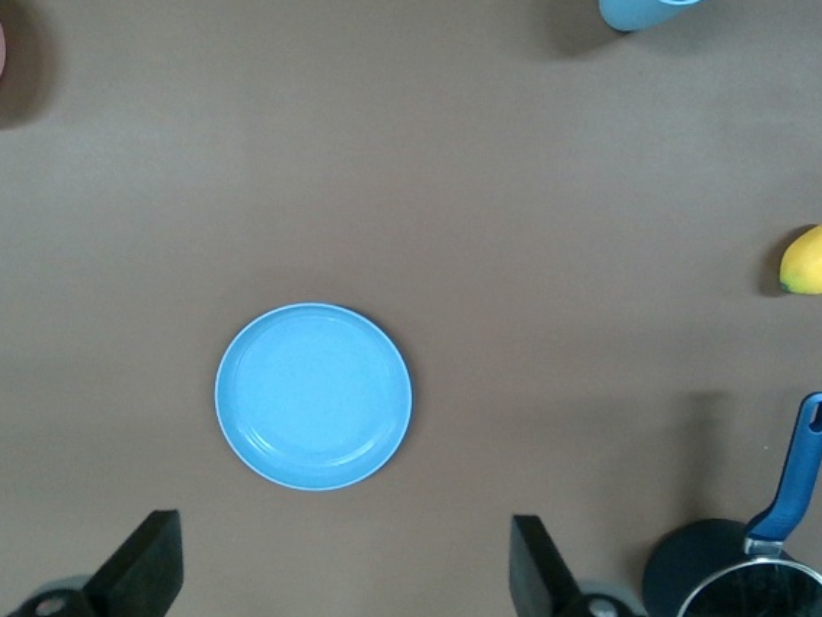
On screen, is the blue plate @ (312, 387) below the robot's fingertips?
no
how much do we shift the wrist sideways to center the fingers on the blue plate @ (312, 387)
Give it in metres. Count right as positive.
-0.063
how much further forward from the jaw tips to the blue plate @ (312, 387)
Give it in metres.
0.410
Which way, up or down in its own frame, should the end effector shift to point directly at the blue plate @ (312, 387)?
down
